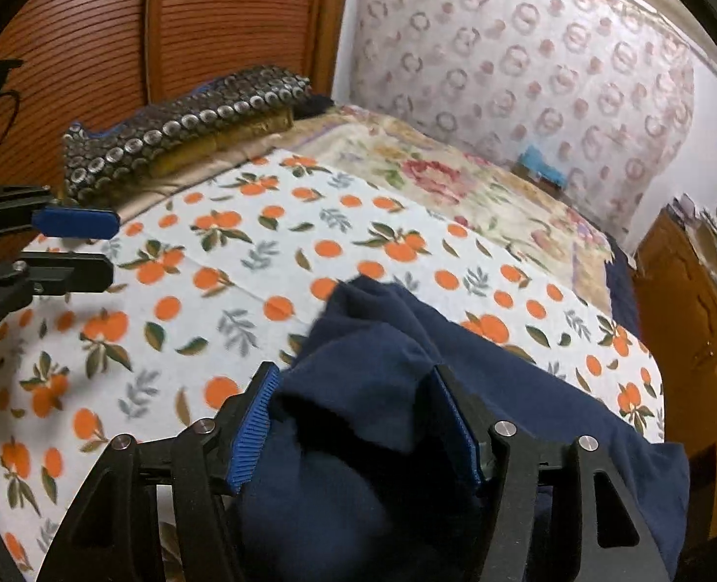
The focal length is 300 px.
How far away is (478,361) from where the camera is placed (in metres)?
0.171

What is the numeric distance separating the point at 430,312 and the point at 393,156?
983 millimetres

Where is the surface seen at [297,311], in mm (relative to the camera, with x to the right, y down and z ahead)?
(-40, 14, 196)

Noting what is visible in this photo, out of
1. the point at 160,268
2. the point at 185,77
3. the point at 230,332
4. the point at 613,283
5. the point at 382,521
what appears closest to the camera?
the point at 382,521

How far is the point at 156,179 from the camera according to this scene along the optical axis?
240mm

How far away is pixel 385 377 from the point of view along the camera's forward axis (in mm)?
121

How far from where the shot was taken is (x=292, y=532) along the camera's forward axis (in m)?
0.091

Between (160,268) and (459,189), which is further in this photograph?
(459,189)

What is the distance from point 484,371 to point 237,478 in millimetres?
152

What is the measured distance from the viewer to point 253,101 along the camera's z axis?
0.862 feet

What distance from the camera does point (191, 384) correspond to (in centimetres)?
15.0

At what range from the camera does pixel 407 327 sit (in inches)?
6.21

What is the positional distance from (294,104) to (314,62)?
1.026m

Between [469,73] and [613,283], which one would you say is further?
[469,73]

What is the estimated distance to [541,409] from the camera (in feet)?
0.503

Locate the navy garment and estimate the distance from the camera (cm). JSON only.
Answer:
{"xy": [532, 397], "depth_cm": 15.9}

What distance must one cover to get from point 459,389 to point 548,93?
1.993 metres

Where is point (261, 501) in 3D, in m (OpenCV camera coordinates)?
(-0.039, 0.086, 0.096)
